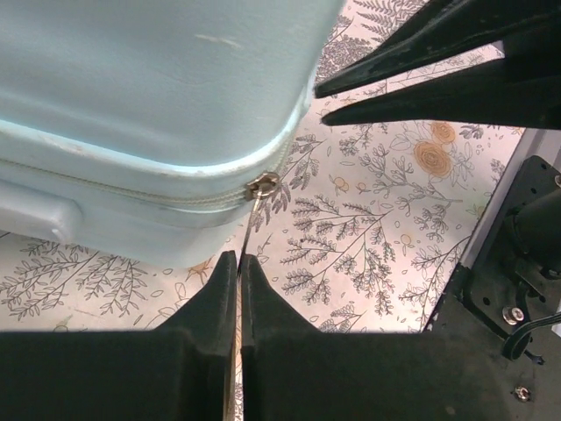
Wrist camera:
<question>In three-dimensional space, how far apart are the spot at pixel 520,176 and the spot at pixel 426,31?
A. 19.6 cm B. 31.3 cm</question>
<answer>B.</answer>
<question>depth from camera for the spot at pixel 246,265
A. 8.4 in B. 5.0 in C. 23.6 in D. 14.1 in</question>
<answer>B.</answer>
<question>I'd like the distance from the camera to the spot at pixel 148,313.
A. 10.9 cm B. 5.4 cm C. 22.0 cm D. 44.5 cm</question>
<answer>C.</answer>
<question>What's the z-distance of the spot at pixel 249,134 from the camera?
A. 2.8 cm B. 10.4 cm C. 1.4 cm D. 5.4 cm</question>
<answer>B.</answer>
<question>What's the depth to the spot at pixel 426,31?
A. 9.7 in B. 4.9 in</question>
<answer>B.</answer>
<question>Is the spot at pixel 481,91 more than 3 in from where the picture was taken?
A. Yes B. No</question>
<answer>A.</answer>
